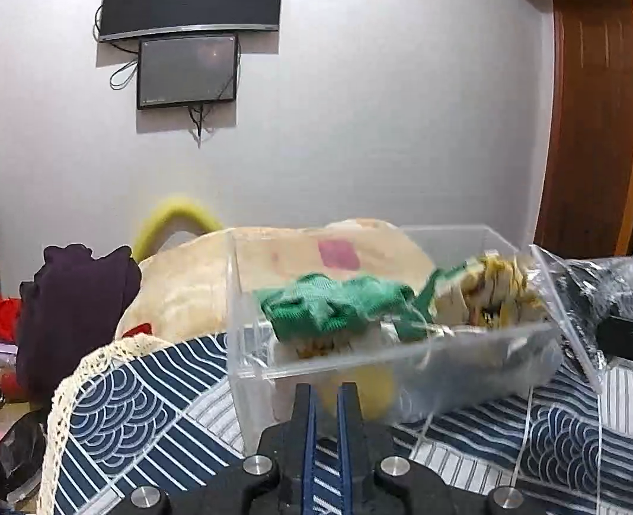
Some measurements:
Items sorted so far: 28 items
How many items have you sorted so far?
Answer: I have sorted 28 items so far.
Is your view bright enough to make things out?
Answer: Yes, the room is lit well enough to see things clearly.
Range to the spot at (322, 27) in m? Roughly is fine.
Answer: About 1.4m
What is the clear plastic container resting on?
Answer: A navy and white patterned cloth.
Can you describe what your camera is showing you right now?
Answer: My gripper is pointing at a clear plastic bin holding green and yellowish cloth items, set on a navy and white patterned cloth in a room with a dark screen on a pale wall.
